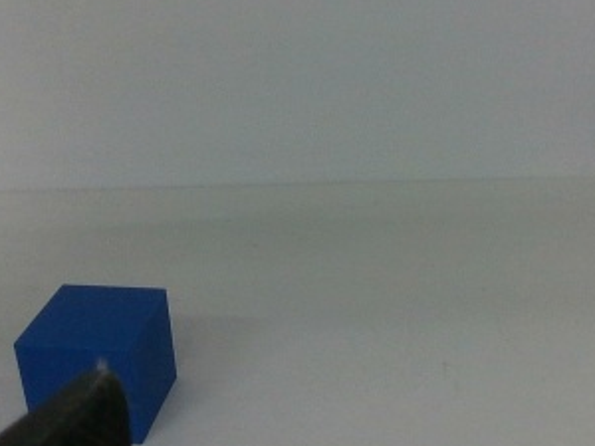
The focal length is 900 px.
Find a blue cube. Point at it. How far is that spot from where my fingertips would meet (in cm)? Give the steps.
Where the fingertips would meet: at (405, 435), depth ≈ 11.9 cm
Blue cube: at (100, 351), depth ≈ 37.9 cm
Ahead = object depth - fingertip depth = 37.9 - 11.9 = 26.0 cm
Right of the fingertips ≈ -11.4 cm
Down from the fingertips ≈ 3.4 cm
Straight-line distance = √(ahead² + right² + down²) = √(26.0² + (-11.4)² + 3.4²) = 28.6 cm
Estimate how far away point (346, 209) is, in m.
0.62
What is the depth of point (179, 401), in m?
0.43
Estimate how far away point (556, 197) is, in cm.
63.8
